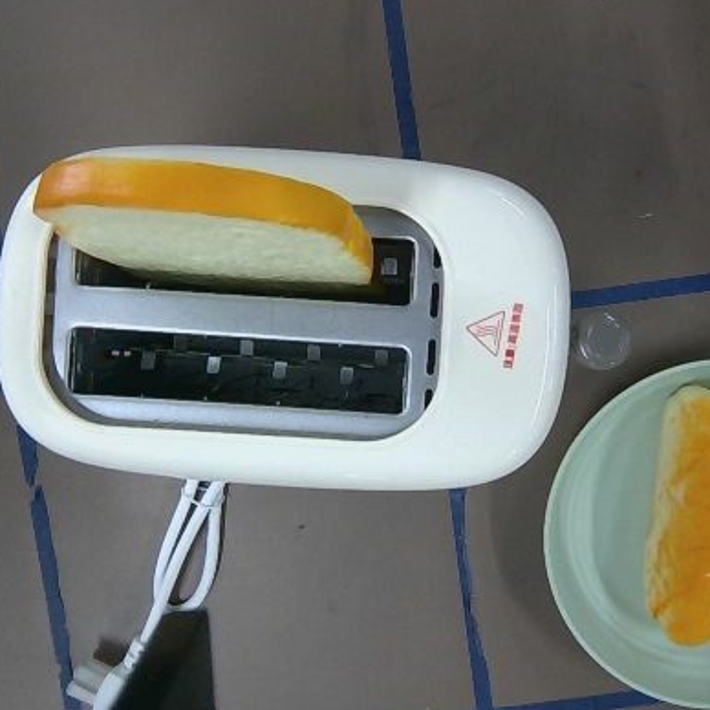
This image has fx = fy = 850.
lateral offset of the toaster at (416, 379) from the gripper fingers?
Left 0.006 metres
How far forward, along the gripper's axis, is the toaster at (416, 379) from the tips of the jaws?
0.168 metres
wrist view, fingers at the toaster at (416, 379), up or down?
Up
